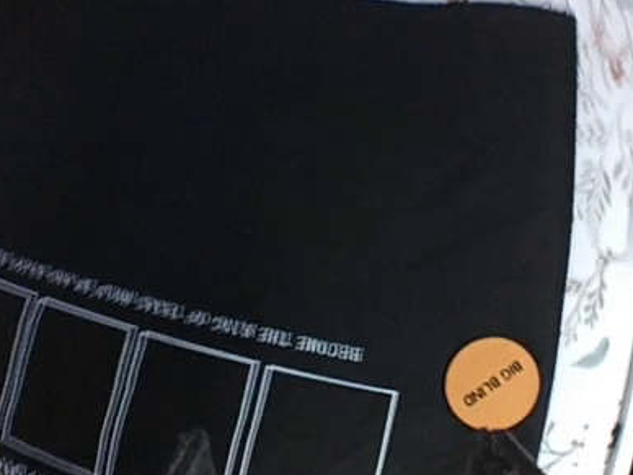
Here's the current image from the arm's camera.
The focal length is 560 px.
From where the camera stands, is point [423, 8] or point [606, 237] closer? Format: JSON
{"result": "point [606, 237]"}
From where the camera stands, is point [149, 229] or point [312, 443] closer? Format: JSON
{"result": "point [312, 443]"}
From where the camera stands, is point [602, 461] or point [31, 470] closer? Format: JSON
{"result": "point [602, 461]"}
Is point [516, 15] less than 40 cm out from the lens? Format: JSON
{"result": true}
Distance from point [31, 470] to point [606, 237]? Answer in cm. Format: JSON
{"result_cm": 36.5}
